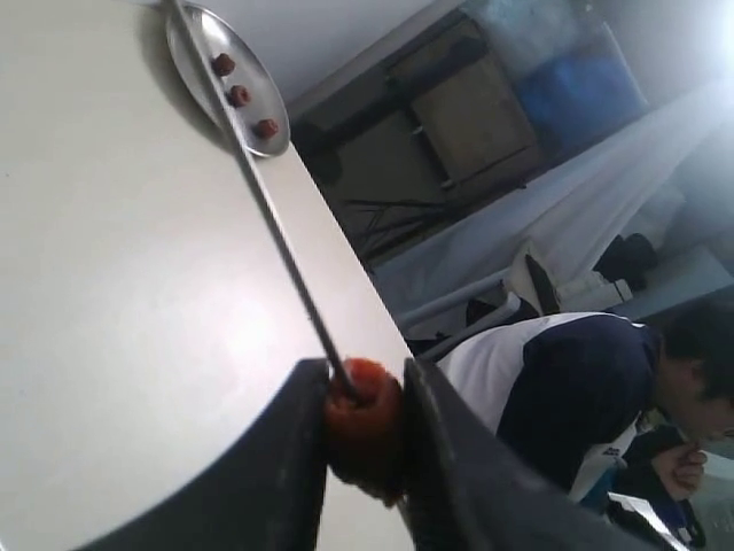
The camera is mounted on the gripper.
**Point (601, 80) — depth?**
3.32 m

**Which is nearer in depth, point (419, 216) or point (509, 147)?**
point (419, 216)

**What distance separates point (474, 111) from the camera?**
3.53 m

**From where this photo was taken, how far away is point (537, 423)?**
1.01 m

